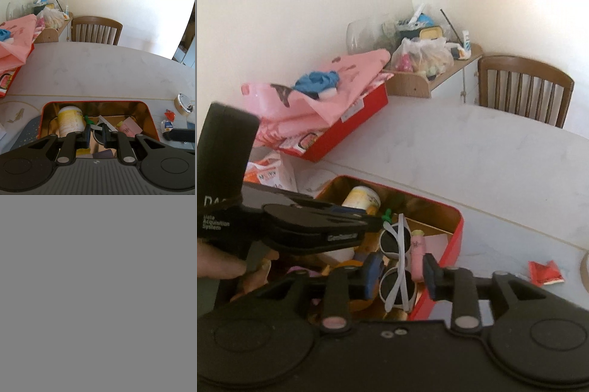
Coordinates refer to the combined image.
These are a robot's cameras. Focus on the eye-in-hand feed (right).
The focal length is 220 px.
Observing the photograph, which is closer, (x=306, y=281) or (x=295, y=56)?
(x=306, y=281)

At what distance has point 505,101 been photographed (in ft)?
3.047

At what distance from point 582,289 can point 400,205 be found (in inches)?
10.44

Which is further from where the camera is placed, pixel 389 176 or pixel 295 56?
pixel 295 56

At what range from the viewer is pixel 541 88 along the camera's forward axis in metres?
0.771

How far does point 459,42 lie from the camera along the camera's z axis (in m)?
0.776

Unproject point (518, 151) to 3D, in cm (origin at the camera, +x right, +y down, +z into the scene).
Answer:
(23.2, -8.5, 36.5)

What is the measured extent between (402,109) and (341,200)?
340 millimetres

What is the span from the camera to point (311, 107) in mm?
309

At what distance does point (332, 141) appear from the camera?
1.567ft

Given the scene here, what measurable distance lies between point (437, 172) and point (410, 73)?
35.7 cm

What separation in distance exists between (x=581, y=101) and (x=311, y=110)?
113.6cm

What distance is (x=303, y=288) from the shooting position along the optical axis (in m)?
0.075

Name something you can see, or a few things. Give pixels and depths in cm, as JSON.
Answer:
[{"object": "red packet", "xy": [545, 271], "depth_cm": 20.0}, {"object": "red tin", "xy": [454, 241], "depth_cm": 21.1}, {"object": "pink tube", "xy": [417, 249], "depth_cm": 24.0}, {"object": "sunglasses", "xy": [389, 241], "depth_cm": 27.7}]

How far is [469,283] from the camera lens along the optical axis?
0.079 m

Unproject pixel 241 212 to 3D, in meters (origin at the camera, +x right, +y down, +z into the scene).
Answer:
(-0.087, 0.008, 0.106)

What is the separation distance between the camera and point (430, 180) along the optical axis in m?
0.359

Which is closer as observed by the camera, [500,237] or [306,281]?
[306,281]
